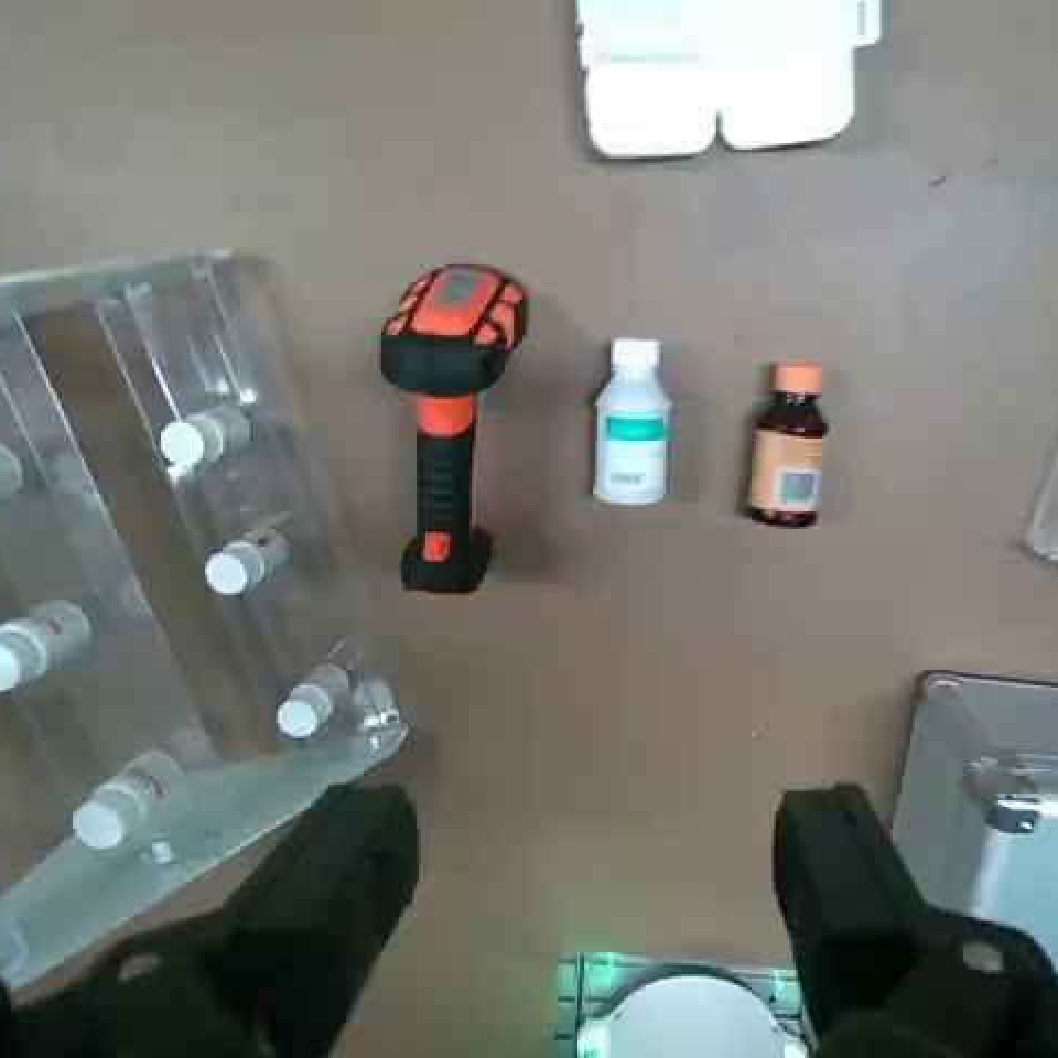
Q: If I want to set a napkin beside the barcode scanner on the side away from the brown medicine bottle at [790, 430], which side of the barcode scanner is that in the image, right or left?
A: left
Q: Suppose wrapping paper unrolled sideways across the frame reached the barcode scanner first and the white bottle at [633, 406] second. Which edge, right or left, did it start at?
A: left
